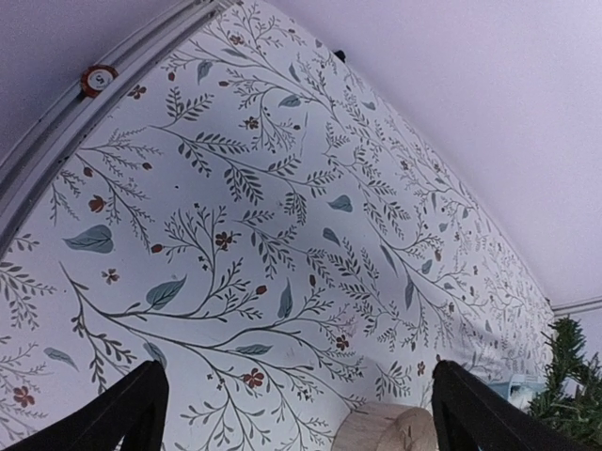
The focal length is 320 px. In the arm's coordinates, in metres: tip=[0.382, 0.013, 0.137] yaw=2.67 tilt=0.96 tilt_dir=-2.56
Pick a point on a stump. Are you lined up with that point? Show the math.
Stump: pixel (377, 427)
Where the gripper would land, going straight down: (187, 353)
Error right in the picture ≈ 0.143 m
Error up in the picture ≈ -0.066 m
Picture right, in the arm's axes = (cos(yaw), sin(yaw)) = (cos(2.67), sin(2.67)) = (-0.891, 0.454)
Picture up, in the arm's axes = (-sin(yaw), cos(yaw)) = (-0.454, -0.891)
Move = error right * picture right + error up * picture up = 0.143 * (-0.891, 0.454) + (-0.066) * (-0.454, -0.891) = (-0.097, 0.124) m
New position = tip + move = (0.382, 0.013) + (-0.097, 0.124) = (0.285, 0.137) m
Distance to move = sqrt((-0.097)^2 + 0.124^2) = 0.157 m
Lined up (within 0.02 m)? 0.157 >= 0.02, so no
